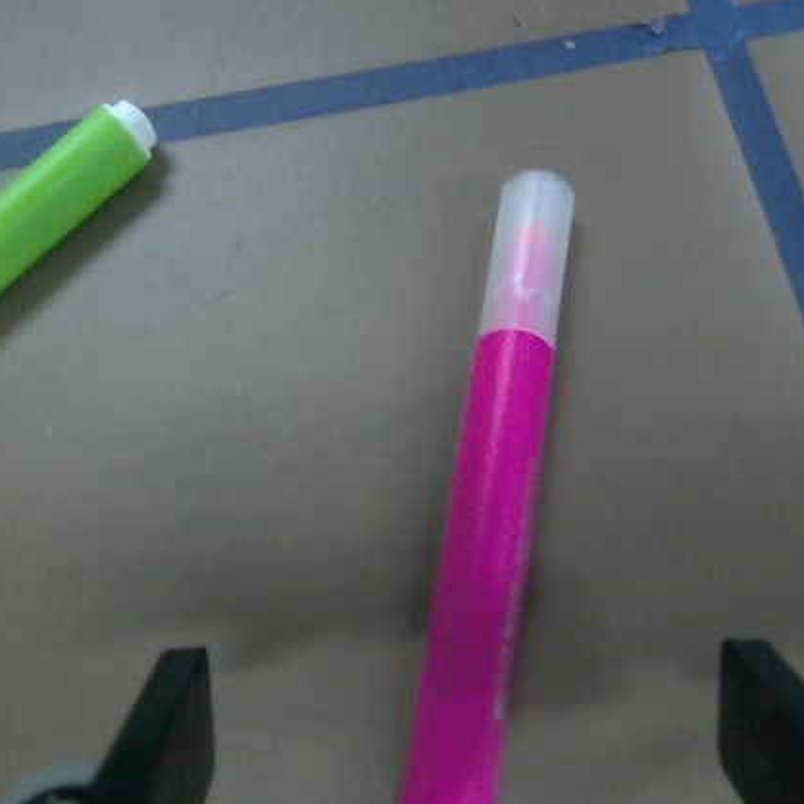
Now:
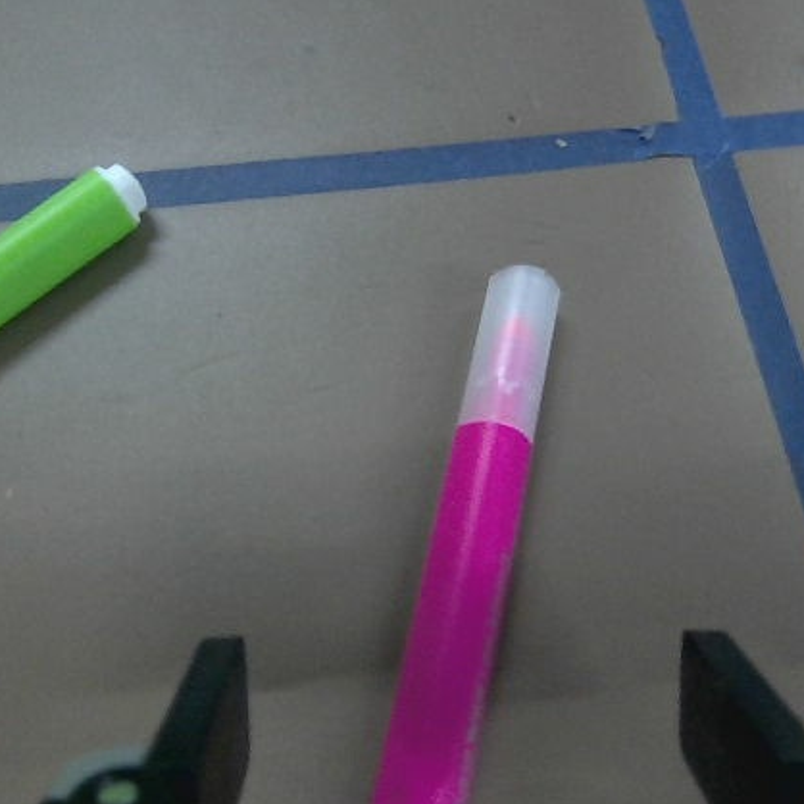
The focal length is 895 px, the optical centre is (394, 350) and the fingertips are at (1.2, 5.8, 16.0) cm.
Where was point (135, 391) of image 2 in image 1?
[160, 325]
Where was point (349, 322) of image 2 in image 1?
[365, 242]
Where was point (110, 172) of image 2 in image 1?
[117, 109]
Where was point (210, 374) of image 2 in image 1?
[232, 303]
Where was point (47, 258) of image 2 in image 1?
[62, 201]
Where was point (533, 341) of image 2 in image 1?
[549, 246]
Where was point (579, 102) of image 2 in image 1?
[585, 1]
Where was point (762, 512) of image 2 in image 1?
[790, 405]
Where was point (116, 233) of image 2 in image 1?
[128, 171]
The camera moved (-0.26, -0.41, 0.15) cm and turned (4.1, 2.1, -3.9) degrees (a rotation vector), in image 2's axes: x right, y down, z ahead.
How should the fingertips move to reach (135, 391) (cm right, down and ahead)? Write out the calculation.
Same point in image 1: (160, 325)
Lens distortion: small
Corrected for the turn = (160, 325) rotated by (-4.1, -2.1, 3.9) degrees = (125, 372)
Shift in y = 372 - 391 = -19 px
Pixels from centre = 372 - 350 = 22 px
Depth = (focal length * move down - pixels from centre * move ahead) / shift = (895 * (-0.41) - 22 * 0.15) / (-19) = (-366.95 - 3.3) / (-19) = -370.25 / (-19) = 19.5 cm
Right of the camera = (x - centre x) * depth / focal length = (135 - 394) * 19.5 / 895 = -5.6 cm
Down from the camera = (y - centre y) * depth / focal length = (391 - 350) * 19.5 / 895 = 0.9 cm
From the fingertips = (right, down, depth) - fingertips = (-5.6, 0.9, 19.5) - (1.2, 5.8, 16.0) = (-6.8, -4.9, 3.5) cm
Between the fingers? no
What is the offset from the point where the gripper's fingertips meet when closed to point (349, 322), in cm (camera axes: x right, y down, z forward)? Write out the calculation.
Same point in image 1: (365, 242)
Lens distortion: small
Corrected for the turn = (365, 242) rotated by (-4.1, -2.1, 3.9) degrees = (338, 304)
Shift in y = 304 - 322 = -18 px
Pixels from centre = 304 - 350 = -46 px
Depth = (focal length * move down - pixels from centre * move ahead) / shift = (895 * (-0.41) - (-46) * 0.15) / (-18) = (-366.95 - (-6.9)) / (-18) = -360.05 / (-18) = 20.0 cm
Right of the camera = (x - centre x) * depth / focal length = (349 - 394) * 20.0 / 895 = -1.0 cm
Down from the camera = (y - centre y) * depth / focal length = (322 - 350) * 20.0 / 895 = -0.6 cm
From the fingertips = (right, down, depth) - fingertips = (-1.0, -0.6, 20.0) - (1.2, 5.8, 16.0) = (-2.2, -6.4, 4.0) cm
Between the fingers? no
